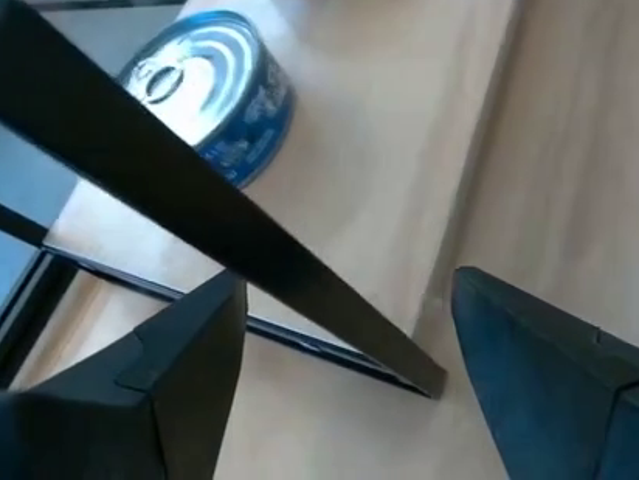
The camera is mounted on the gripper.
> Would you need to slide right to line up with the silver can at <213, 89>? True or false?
False.
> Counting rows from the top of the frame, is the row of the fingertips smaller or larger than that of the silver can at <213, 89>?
The row number is larger for the fingertips.
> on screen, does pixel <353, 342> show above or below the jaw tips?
In the frame, pixel <353, 342> is below the jaw tips.
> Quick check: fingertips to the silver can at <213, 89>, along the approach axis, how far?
11.1 centimetres forward.
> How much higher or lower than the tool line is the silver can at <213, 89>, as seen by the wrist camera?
Just 3.0 centimetres up.
